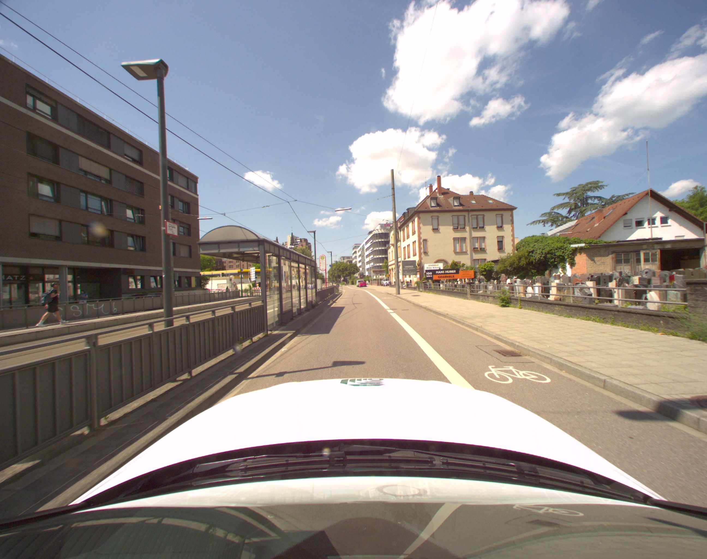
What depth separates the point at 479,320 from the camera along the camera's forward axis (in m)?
8.89

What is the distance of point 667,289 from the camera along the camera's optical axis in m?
5.60

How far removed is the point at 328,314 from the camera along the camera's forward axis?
1254 cm

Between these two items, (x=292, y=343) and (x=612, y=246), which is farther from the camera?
(x=612, y=246)

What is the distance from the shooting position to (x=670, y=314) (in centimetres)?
545

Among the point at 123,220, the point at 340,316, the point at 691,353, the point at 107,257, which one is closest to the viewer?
the point at 691,353

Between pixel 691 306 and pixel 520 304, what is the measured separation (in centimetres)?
561

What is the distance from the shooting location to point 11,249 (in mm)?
17731

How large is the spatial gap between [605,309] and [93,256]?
3375 centimetres

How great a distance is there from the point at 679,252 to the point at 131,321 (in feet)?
132

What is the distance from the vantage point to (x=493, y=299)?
1279 cm

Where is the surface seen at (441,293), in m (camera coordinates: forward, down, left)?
(20.74, 1.21, -6.52)

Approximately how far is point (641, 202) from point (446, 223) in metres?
24.8

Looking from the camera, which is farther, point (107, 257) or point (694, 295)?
point (107, 257)

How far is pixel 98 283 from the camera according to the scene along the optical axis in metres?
25.6

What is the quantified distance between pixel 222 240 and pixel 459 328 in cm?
731

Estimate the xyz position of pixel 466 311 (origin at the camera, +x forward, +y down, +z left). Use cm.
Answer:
(1102, 139, -448)

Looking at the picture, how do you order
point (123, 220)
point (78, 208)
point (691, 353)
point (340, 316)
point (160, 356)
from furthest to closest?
point (123, 220)
point (78, 208)
point (340, 316)
point (691, 353)
point (160, 356)

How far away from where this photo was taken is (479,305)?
1281cm

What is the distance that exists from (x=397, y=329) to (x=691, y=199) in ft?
208

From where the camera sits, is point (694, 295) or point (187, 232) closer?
point (694, 295)

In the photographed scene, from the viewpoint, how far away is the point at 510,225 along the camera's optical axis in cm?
4006

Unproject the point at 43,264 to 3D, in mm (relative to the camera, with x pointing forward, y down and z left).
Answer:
(19501, -960, 23212)
